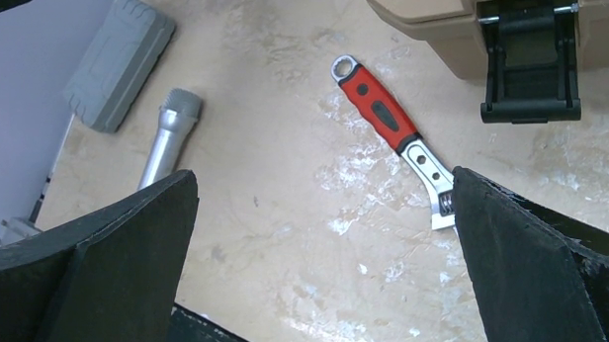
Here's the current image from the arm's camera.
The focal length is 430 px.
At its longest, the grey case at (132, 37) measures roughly 19.7 cm.
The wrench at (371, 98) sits 43.6 cm from the camera.
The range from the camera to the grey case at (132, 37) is 62.3 cm.
